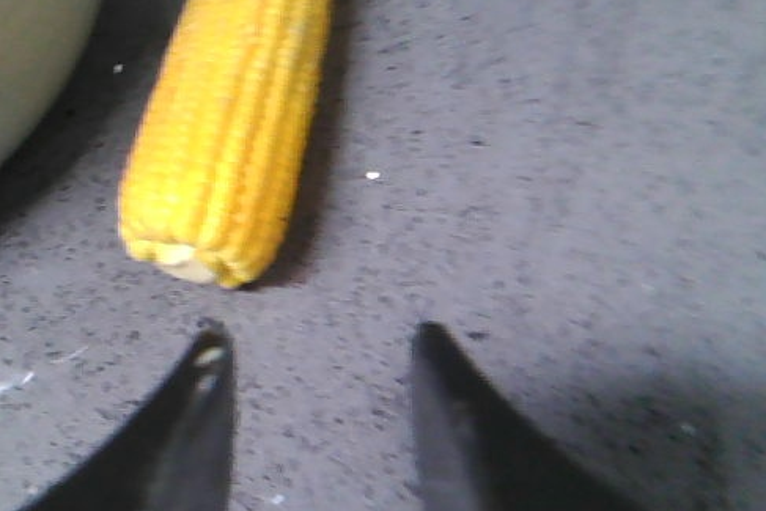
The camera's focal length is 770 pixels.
### Do you know how far the fingertips are from the corn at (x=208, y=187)?
about 10.5 cm

